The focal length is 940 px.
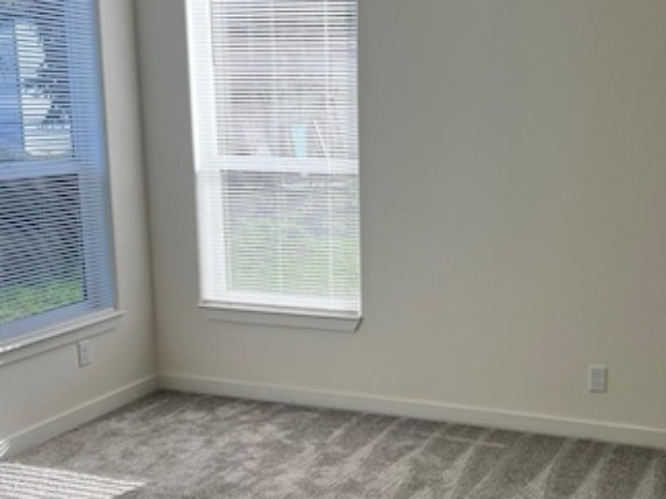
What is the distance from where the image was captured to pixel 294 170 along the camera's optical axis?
451cm

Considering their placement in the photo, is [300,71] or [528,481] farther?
[300,71]

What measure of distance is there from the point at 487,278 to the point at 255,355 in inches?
50.7

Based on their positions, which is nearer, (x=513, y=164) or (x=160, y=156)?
(x=513, y=164)

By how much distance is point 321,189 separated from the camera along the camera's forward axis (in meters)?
4.47

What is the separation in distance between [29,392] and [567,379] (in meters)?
2.33

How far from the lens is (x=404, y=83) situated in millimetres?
4176

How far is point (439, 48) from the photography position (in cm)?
408

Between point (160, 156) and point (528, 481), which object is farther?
point (160, 156)

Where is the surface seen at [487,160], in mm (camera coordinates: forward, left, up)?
(4066, -669, 384)

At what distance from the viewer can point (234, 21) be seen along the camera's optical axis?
4.56m

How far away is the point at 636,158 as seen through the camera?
3.79 meters

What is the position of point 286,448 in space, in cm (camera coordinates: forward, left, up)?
(407, 20, -86)

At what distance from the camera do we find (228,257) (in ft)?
15.6

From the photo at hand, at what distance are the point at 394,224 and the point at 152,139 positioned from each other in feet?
4.31

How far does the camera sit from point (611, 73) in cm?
379

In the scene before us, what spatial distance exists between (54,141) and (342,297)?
1440 millimetres

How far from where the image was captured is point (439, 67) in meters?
4.10

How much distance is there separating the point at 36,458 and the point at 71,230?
1024 mm

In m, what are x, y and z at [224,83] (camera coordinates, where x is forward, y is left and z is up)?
(4.63, 0.51, 0.78)

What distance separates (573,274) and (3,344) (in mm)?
2404
